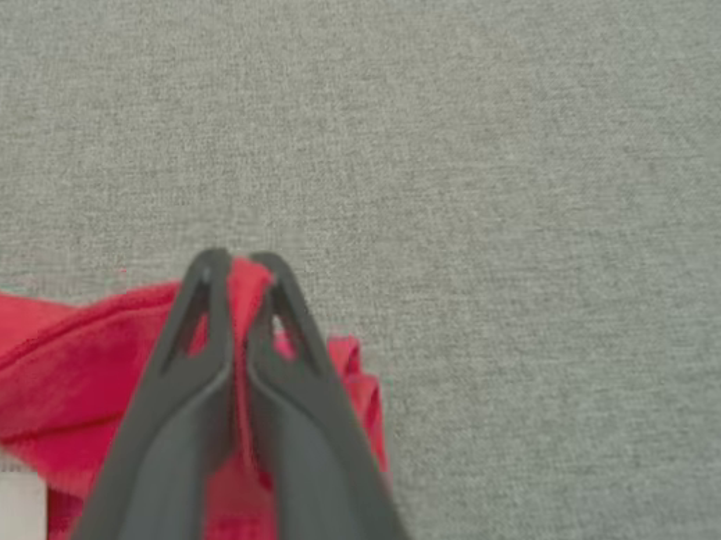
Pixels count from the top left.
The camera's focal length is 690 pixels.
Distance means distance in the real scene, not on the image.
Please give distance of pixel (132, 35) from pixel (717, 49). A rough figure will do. Around 0.19 meters
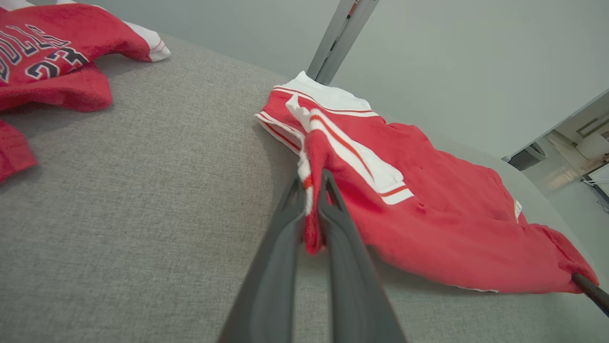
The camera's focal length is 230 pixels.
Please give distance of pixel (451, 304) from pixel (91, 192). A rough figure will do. Around 0.28 meters
